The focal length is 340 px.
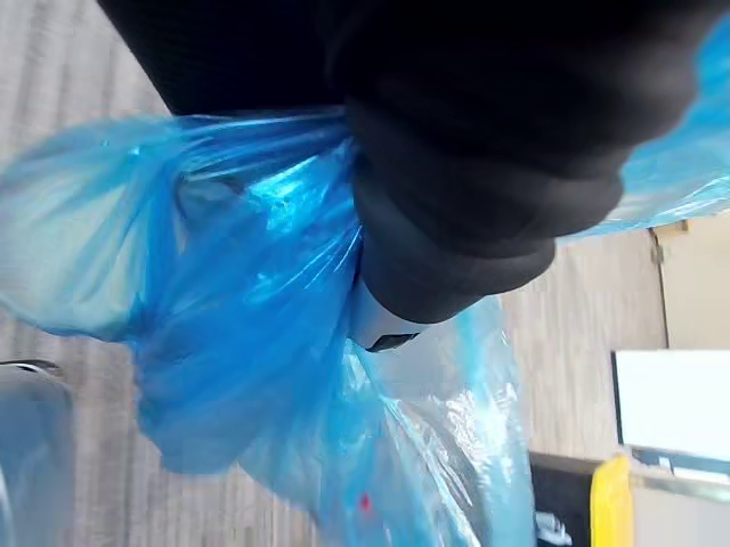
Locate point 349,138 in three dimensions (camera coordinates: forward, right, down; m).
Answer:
(0.096, -0.007, -0.041)

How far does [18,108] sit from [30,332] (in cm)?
30.8

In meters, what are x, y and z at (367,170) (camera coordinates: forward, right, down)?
(0.074, -0.001, -0.025)

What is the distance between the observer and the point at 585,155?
51 millimetres

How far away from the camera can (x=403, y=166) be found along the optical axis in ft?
0.205

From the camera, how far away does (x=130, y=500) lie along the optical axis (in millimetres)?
501

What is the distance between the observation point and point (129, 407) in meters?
0.513

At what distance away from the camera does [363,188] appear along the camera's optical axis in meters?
0.078

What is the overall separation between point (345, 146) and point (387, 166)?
36 mm

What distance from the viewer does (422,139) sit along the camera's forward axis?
56 mm

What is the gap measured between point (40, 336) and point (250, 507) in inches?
17.06

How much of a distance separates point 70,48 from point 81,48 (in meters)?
0.016

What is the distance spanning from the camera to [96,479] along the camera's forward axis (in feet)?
1.562

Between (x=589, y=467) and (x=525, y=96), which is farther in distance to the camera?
(x=589, y=467)

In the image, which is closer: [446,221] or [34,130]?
[446,221]

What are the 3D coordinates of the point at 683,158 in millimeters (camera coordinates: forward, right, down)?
(105, 97, -40)

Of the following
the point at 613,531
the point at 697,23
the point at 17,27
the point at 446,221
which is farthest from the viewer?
the point at 613,531

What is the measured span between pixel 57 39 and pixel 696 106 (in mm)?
758

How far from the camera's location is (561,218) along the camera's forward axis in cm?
6.1

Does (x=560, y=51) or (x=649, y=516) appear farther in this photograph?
(x=649, y=516)

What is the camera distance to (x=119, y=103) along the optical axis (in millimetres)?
547

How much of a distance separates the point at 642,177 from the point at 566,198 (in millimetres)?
80

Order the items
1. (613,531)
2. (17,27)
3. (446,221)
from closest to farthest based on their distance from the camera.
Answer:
(446,221) < (17,27) < (613,531)
